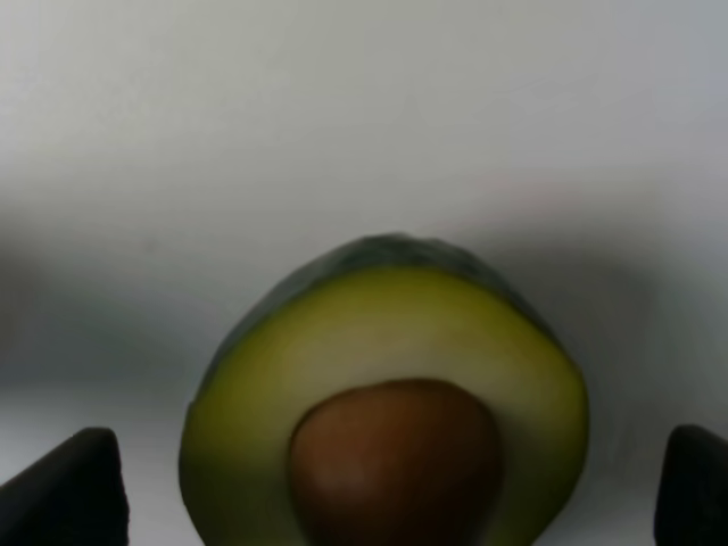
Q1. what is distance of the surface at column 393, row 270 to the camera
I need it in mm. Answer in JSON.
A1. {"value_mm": 107}

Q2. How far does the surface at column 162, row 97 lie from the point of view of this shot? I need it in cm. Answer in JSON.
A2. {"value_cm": 13.7}

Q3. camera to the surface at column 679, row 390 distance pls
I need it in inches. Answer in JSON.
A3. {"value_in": 5.9}

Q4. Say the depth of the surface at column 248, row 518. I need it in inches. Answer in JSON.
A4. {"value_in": 4.8}

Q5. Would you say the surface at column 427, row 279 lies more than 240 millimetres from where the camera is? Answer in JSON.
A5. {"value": false}

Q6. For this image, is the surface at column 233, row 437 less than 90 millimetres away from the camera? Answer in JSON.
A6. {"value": false}

